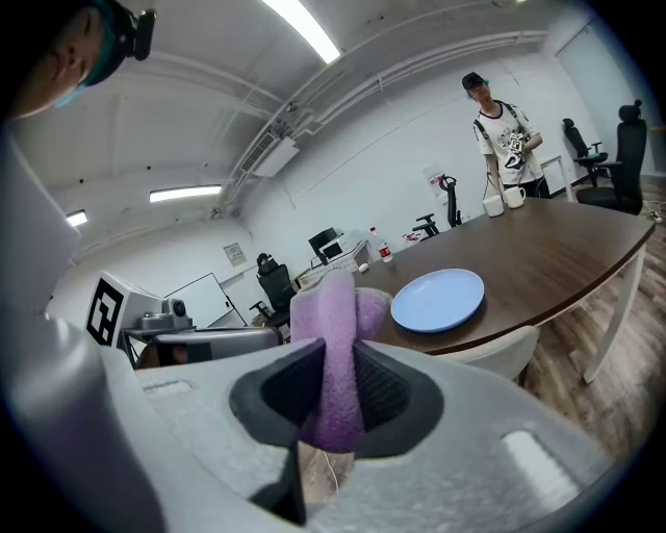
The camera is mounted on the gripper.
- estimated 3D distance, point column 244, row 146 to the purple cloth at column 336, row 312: 3.87 metres
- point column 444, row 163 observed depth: 2.03 metres
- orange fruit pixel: not visible
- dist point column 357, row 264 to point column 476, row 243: 1.65 metres
